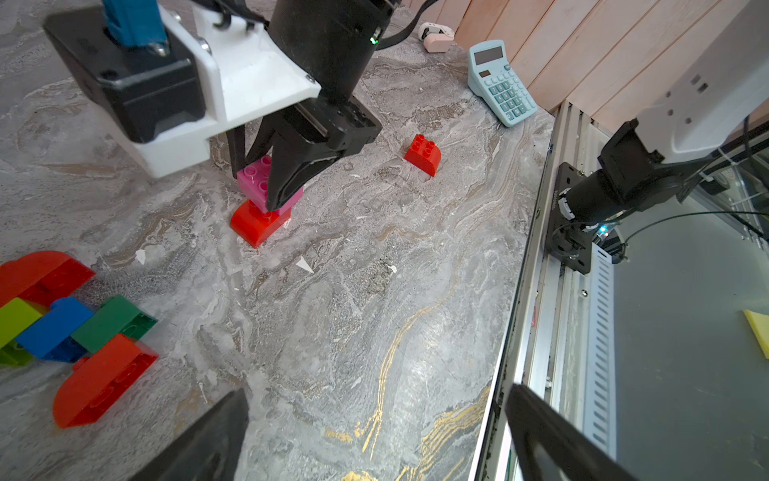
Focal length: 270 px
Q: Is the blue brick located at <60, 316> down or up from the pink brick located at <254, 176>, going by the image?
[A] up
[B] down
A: B
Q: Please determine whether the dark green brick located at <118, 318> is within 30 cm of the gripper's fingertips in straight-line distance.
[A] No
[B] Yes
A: B
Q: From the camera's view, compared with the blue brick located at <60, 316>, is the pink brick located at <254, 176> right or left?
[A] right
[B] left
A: A
